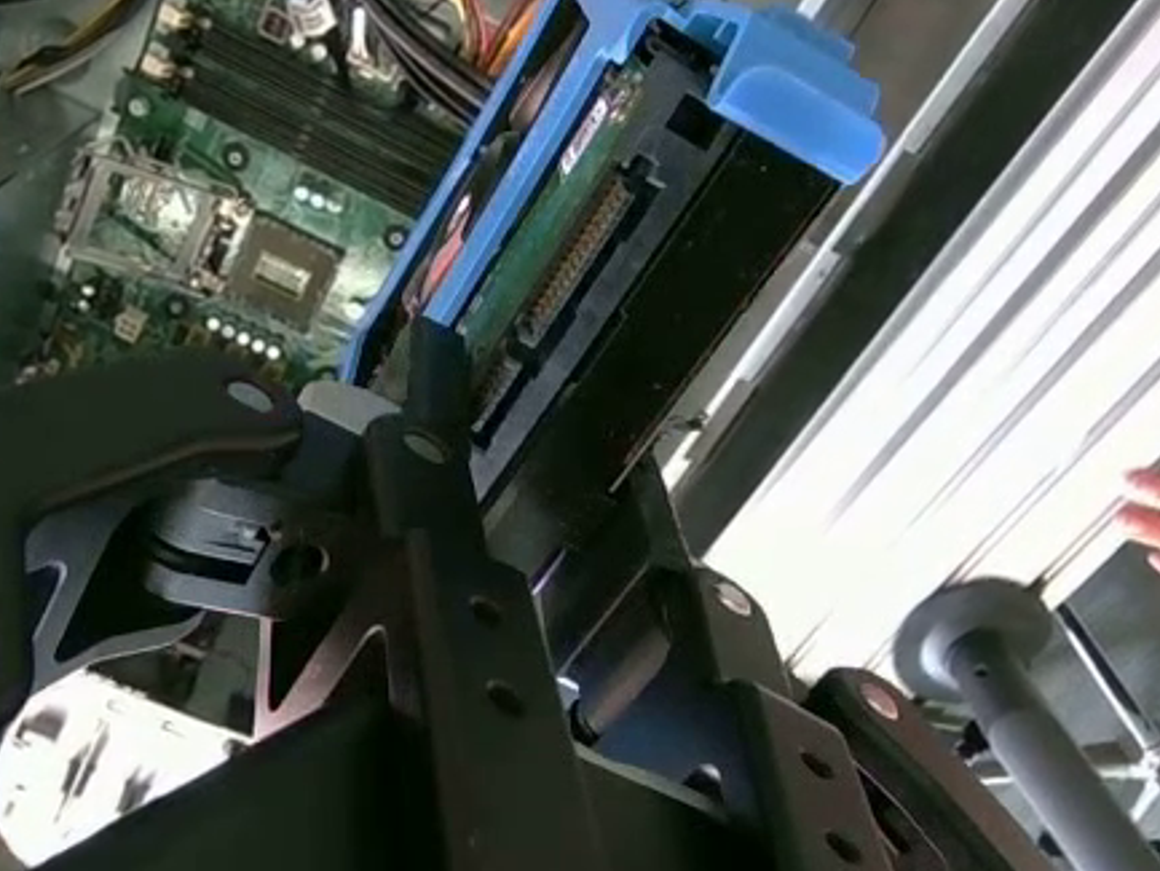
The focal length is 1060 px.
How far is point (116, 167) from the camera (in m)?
0.425
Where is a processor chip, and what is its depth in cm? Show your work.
Location: (285, 266)
Endpoints: (242, 251), (326, 293)
Span in the image = sqrt((326 - 242)^2 + (293 - 251)^2) = 94 px
Physical span ≈ 4.0 cm
Distance = focal length * physical span / span in the image = 1060 * 4.0 / 94 = 45.1 cm
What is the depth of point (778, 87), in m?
0.110
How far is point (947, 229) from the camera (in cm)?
28.5
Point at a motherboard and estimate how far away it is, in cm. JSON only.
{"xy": [261, 164], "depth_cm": 44.4}
